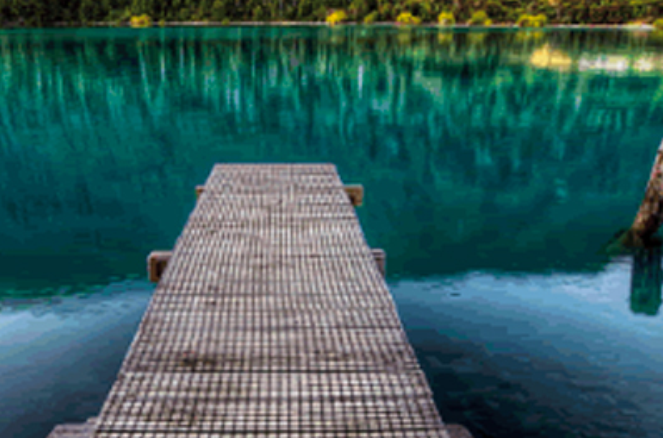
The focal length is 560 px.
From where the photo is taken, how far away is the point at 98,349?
9.75 m

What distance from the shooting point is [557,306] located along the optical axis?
481 inches

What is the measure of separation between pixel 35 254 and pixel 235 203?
6856 mm

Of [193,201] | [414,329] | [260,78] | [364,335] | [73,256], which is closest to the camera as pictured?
[364,335]

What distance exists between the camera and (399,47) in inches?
2840

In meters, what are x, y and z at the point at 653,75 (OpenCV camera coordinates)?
(26.08, -11.74, 48.61)

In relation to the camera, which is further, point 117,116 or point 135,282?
point 117,116

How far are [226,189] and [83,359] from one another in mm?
4175

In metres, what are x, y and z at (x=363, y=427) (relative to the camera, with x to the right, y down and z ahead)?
(0.26, 1.78, 4.86)

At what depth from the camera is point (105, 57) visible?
60.2 m

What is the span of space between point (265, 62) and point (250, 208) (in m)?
47.9

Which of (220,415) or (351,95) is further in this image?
(351,95)

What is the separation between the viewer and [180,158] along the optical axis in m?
23.3

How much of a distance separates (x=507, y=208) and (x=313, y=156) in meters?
8.50

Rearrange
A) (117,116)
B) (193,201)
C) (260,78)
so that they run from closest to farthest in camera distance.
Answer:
1. (193,201)
2. (117,116)
3. (260,78)

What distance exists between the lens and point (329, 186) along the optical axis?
1148 cm

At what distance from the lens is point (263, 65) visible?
52679 millimetres

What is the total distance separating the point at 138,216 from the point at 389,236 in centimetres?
769

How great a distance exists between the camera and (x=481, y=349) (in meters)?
10.3

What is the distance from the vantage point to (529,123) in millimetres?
31253

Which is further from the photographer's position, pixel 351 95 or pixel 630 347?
pixel 351 95

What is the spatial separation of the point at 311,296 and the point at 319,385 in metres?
1.87

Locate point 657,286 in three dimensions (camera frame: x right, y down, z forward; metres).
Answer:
(7.40, 1.54, 13.69)
